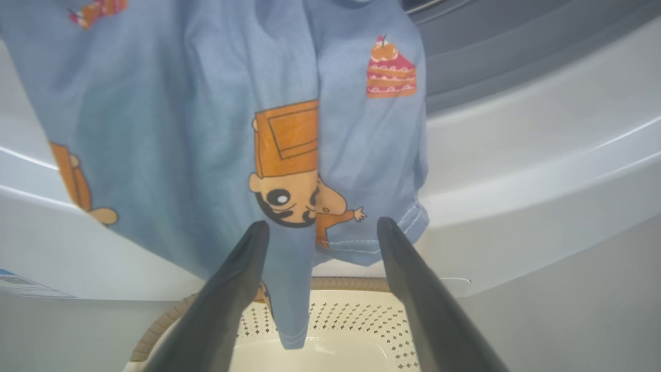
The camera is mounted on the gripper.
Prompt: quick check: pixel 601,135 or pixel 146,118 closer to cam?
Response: pixel 146,118

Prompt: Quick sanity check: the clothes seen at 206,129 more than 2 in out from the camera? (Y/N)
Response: Y

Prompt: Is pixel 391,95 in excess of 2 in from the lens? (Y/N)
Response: Y

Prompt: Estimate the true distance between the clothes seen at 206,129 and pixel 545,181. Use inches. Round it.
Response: 7

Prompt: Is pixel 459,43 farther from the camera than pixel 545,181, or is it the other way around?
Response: pixel 545,181

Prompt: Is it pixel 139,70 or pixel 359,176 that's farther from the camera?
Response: pixel 359,176

